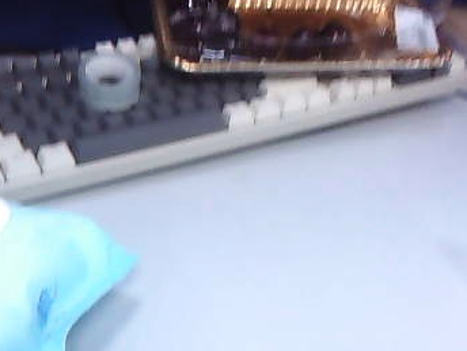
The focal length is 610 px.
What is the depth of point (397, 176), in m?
0.479
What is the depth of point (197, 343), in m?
0.339
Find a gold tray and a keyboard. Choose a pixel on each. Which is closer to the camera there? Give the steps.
Gold tray: pixel (361, 3), depth ≈ 56.8 cm
Keyboard: pixel (23, 139), depth ≈ 43.3 cm
Compare the depths: 43.3 < 56.8
Answer: keyboard
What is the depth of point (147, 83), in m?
0.489
